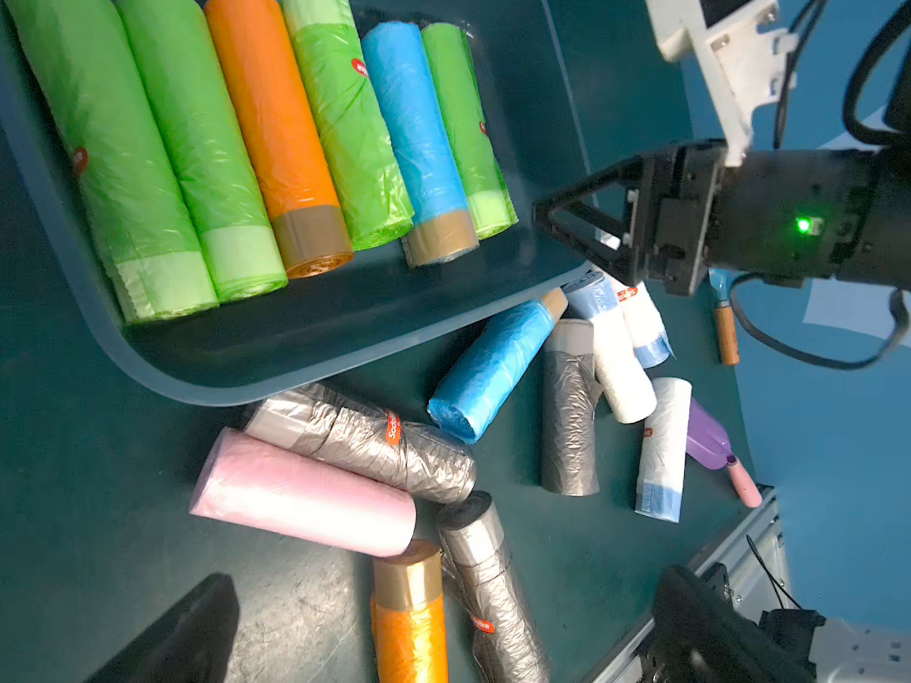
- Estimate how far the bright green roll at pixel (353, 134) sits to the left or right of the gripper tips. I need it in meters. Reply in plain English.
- To be in line with the bright green roll at pixel (353, 134), the fingertips should slide 0.054 m left.
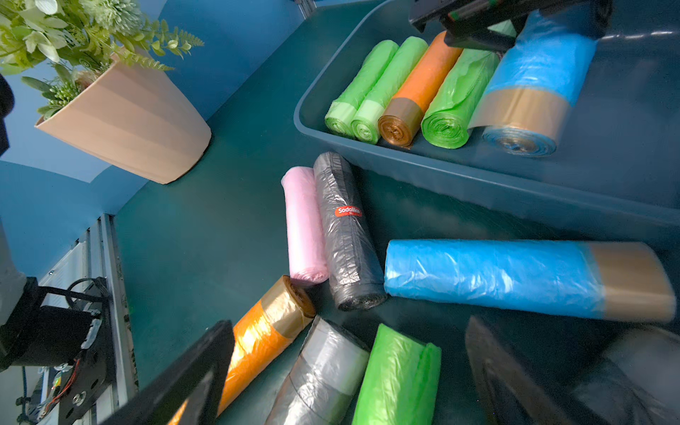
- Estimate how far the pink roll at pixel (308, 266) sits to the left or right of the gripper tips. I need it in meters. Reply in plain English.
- To be in line with the pink roll at pixel (308, 266), the fingertips should slide 0.035 m left.
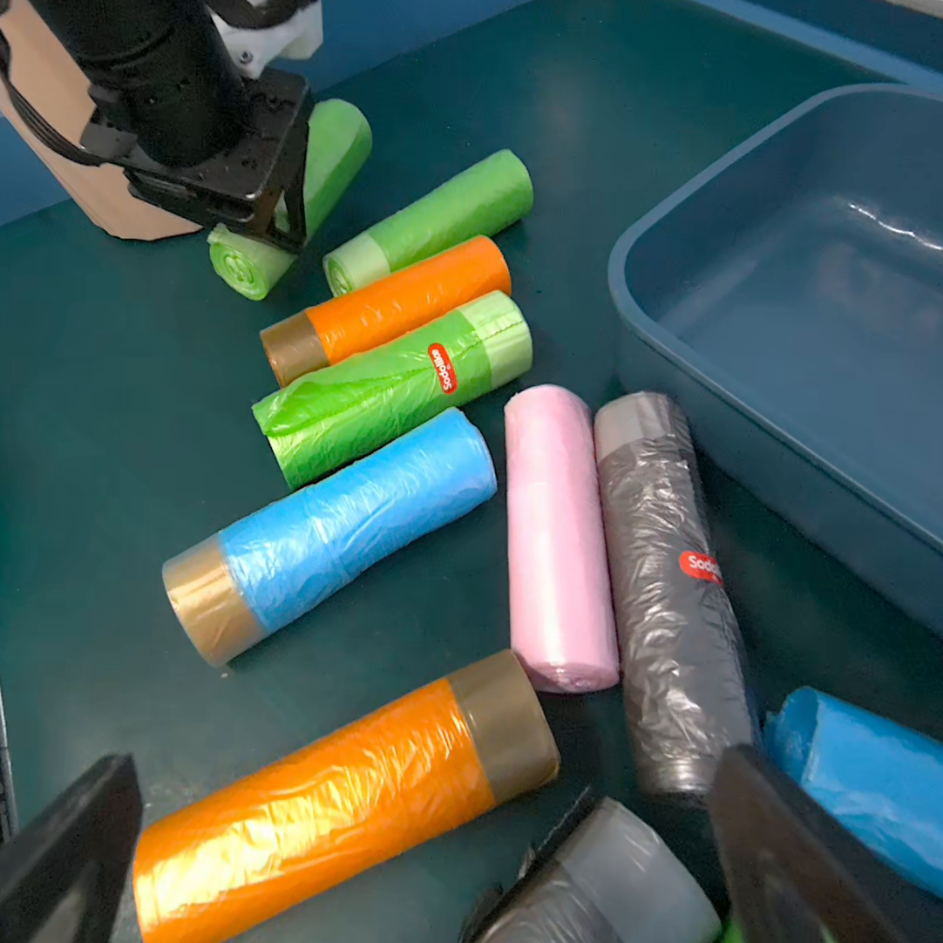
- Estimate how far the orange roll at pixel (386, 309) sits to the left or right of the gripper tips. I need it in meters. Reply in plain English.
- To be in line with the orange roll at pixel (386, 309), the fingertips should slide 0.014 m left.
